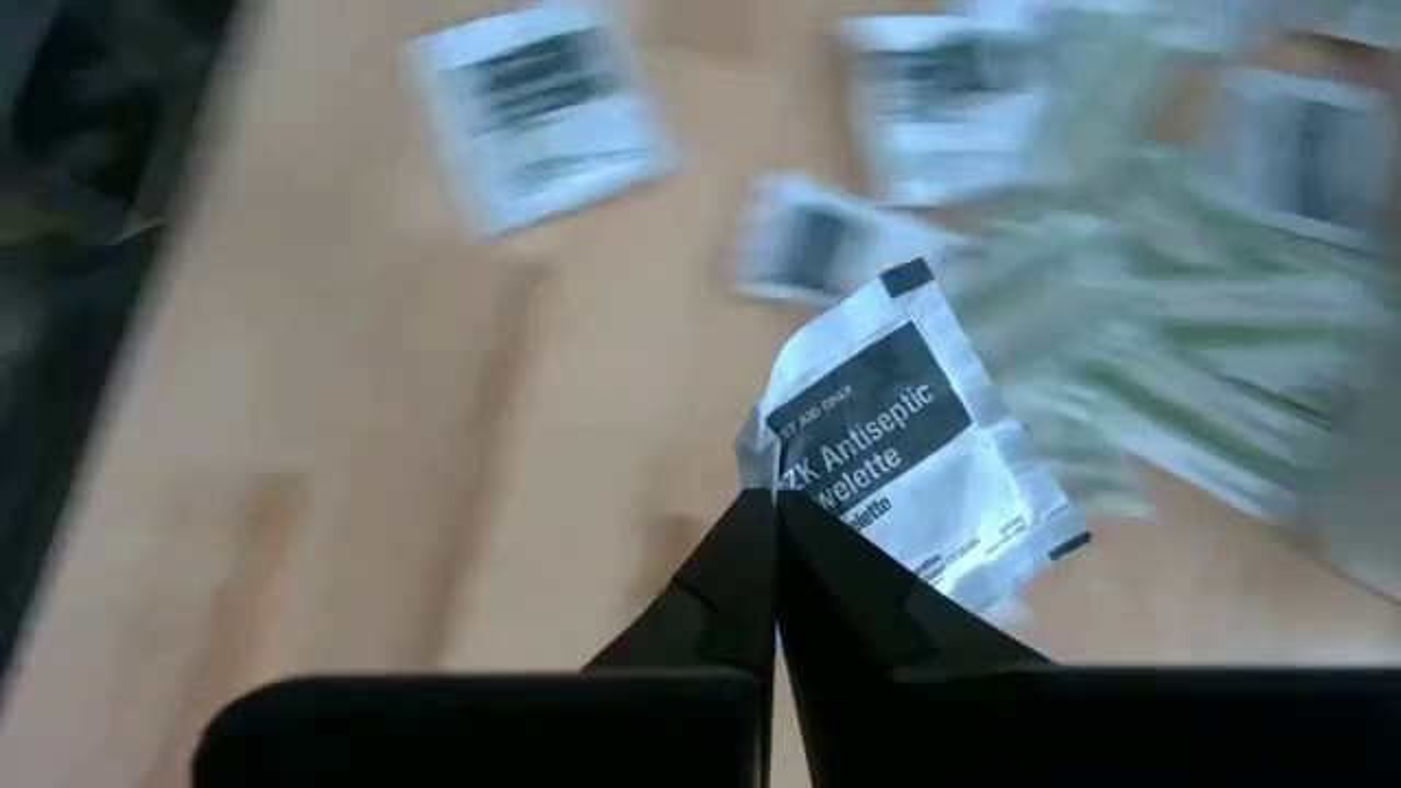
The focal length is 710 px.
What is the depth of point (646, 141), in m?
0.190
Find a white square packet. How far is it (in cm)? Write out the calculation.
Pixel: (552, 138)
Edge pixels: (440, 142), (637, 75)
Apparent size = sqrt((637 - 440)^2 + (142 - 75)^2) = 208 px
Physical size ≈ 5.6 cm
Distance = focal length * physical size / apparent size = 710 * 5.6 / 208 = 19.1 cm
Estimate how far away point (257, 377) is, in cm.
17.4
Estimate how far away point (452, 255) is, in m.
0.183
